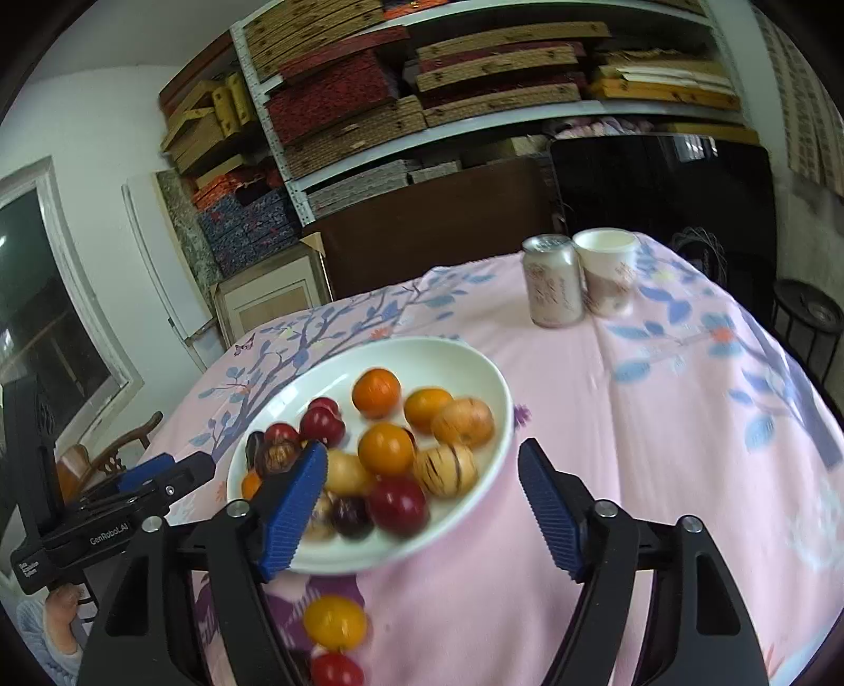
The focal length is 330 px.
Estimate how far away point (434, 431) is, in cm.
22.3
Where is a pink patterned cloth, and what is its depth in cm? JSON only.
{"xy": [675, 408], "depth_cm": 19.1}
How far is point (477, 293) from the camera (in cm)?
45.7
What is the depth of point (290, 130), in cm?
84.1
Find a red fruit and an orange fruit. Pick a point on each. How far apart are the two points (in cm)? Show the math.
Red fruit: pixel (396, 501), depth ≈ 17.7 cm
Orange fruit: pixel (385, 446), depth ≈ 20.2 cm
Gap in the image plane ≈ 2.9 cm
Depth gap = 20.2 − 17.7 = 2.5 cm
Total distance = √(gap in the image plane² + depth gap²) = √(2.9² + 2.5²) = 3.8 cm
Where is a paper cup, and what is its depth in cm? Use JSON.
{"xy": [607, 251], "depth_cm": 27.0}
